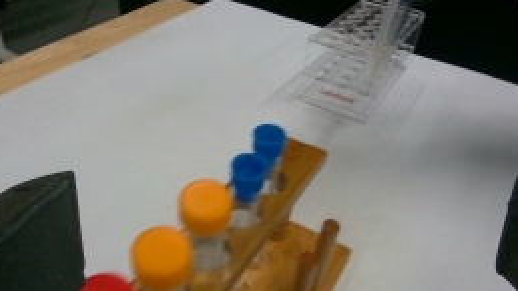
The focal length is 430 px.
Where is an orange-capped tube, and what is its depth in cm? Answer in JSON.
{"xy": [206, 204], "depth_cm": 16.6}
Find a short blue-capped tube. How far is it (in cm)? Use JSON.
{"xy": [267, 134], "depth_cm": 21.1}
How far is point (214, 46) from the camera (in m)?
0.566
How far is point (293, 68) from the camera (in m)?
0.533
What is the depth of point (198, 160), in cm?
38.5
